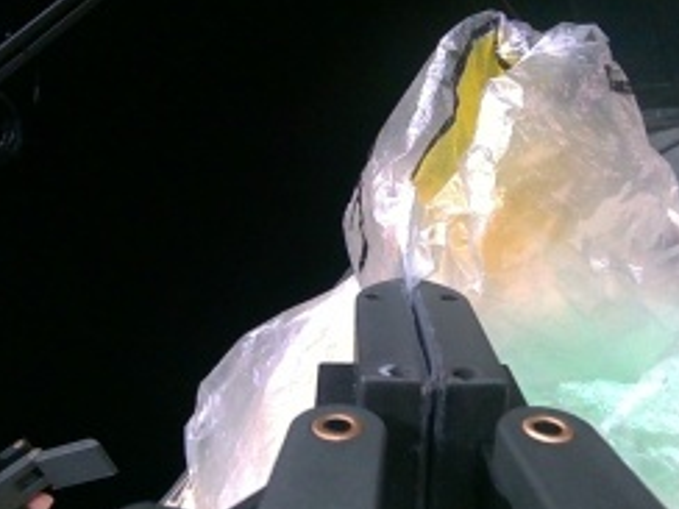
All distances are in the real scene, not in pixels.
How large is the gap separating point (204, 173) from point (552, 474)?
3.759 ft

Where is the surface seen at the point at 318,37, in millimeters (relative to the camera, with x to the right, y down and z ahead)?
(-42, -440, 1249)

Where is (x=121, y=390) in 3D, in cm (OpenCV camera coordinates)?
(-40.8, 25.6, 112.2)

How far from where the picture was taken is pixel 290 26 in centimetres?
120.6

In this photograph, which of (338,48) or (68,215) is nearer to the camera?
(68,215)

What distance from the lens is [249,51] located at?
116.4 centimetres

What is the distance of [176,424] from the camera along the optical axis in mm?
1187

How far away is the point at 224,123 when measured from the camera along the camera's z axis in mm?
1164

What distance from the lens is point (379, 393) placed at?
0.077 meters

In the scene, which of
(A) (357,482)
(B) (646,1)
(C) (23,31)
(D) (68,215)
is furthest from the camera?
(B) (646,1)

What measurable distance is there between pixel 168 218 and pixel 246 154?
19.9cm

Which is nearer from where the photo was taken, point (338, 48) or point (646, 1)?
point (338, 48)

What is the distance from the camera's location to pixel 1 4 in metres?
0.927

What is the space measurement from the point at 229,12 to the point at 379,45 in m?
0.363

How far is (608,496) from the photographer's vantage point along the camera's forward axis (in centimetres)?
5.8

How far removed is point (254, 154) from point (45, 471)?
93.2 centimetres

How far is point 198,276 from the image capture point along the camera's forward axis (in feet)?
3.873

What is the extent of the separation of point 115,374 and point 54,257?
24.1 centimetres

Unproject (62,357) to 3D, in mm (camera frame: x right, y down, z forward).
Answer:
(-489, 182, 1061)

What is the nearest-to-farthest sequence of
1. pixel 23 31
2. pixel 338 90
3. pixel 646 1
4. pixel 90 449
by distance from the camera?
pixel 90 449
pixel 23 31
pixel 338 90
pixel 646 1

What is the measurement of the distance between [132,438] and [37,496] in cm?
87.3

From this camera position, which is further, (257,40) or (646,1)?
(646,1)

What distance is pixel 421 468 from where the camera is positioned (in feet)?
0.257
